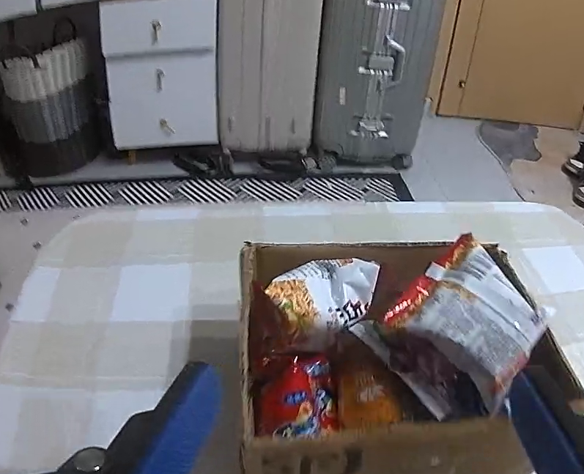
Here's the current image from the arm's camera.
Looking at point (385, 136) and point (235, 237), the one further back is point (385, 136).
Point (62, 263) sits 20 inches from the camera.
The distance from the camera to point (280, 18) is 50 inches.
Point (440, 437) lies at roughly 9 inches from the camera.
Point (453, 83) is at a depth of 89 inches.
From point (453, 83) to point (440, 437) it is 93 inches.
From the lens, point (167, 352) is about 16 inches away.
